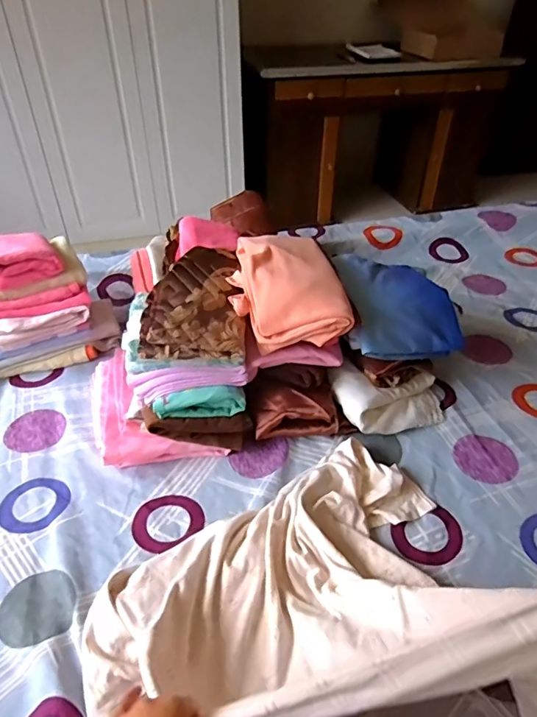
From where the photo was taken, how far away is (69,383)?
0.880m

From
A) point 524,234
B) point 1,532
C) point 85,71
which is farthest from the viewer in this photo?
point 85,71

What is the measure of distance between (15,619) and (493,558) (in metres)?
0.580

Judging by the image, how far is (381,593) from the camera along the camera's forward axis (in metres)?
0.542

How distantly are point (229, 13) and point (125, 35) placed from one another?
12.78 inches

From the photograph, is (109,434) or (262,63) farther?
(262,63)

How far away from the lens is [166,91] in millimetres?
1639

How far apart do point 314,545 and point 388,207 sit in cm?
215.5

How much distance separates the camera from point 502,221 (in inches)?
49.10

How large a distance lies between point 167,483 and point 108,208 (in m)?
1.358

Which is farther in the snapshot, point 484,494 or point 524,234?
point 524,234

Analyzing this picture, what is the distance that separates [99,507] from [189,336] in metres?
0.268

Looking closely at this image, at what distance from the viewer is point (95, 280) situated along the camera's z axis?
107.3cm

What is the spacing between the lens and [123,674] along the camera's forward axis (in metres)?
0.521

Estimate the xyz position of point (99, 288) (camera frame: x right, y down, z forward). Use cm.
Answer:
(-35.7, -14.9, 105.9)

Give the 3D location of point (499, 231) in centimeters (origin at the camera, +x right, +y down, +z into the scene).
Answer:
(57.7, -31.6, 124.8)

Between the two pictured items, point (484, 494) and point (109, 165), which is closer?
point (484, 494)

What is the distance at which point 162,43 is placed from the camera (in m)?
1.554

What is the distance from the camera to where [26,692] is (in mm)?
517

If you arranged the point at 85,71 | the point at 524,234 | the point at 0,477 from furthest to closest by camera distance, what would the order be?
the point at 85,71 → the point at 524,234 → the point at 0,477

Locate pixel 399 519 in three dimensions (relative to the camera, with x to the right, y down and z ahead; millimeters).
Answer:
(174, 213, 662)

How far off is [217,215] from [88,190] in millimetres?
927

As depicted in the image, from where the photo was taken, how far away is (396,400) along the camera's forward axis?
2.615ft
